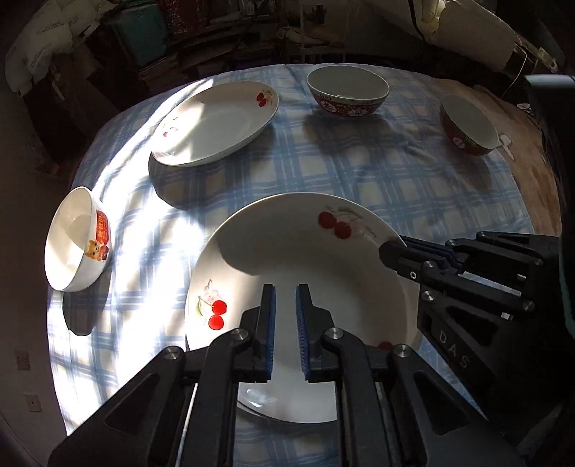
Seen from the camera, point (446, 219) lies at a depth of 22.6 cm.
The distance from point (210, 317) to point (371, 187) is 21.9 cm.
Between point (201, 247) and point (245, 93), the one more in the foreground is point (201, 247).
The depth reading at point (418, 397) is 4.3 cm.
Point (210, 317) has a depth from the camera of 15.6 cm.
